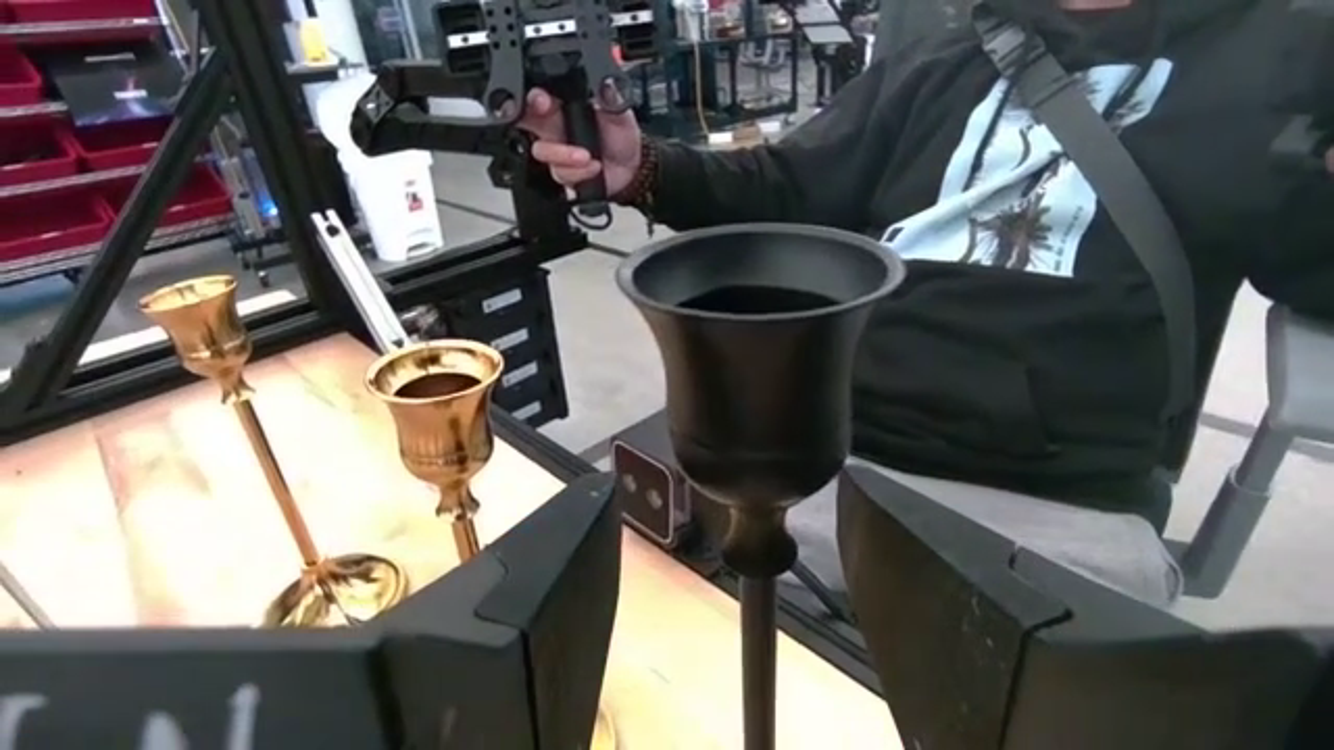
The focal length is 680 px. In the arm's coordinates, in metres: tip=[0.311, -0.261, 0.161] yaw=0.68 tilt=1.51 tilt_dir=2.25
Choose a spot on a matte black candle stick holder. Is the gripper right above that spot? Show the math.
Matte black candle stick holder: at (761, 342)
Going straight down, the gripper lands at: (735, 498)
Offset right in the image ≈ 0.003 m
Offset up in the image ≈ -0.025 m (measured in the arm's xy plane; from this camera angle, the point appears above the landing spot)
Image right, in the arm's axes = (cos(yaw), sin(yaw)) = (cos(0.68), sin(0.68)) = (0.778, 0.629)
Image up, in the arm's axes = (-sin(yaw), cos(yaw)) = (-0.629, 0.778)
Move = offset right · image right + offset up · image up = 0.003 · (0.778, 0.629) + (-0.025) · (-0.629, 0.778) = (0.018, -0.018) m
New position = tip + move = (0.311, -0.261) + (0.018, -0.018) = (0.329, -0.279) m
Distance to move = √(0.018² + (-0.018)²) = 0.025 m
Lined up (within 0.02 m)? 0.025 ≥ 0.02, so no
